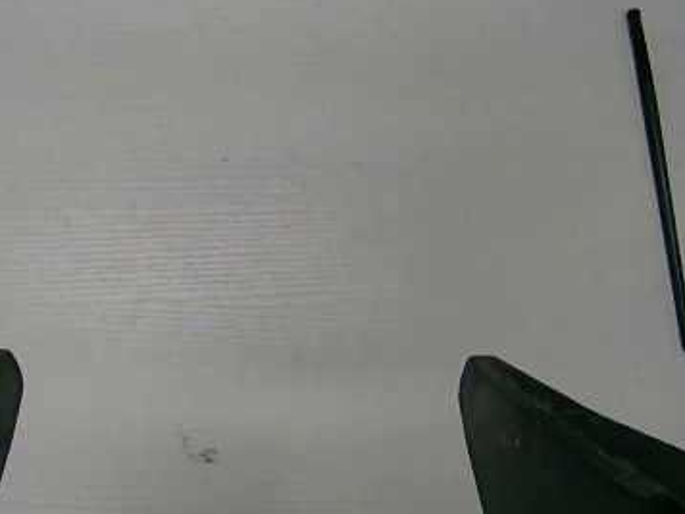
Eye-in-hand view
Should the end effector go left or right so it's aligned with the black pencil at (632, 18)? right
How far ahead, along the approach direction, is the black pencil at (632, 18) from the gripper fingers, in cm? 24.0
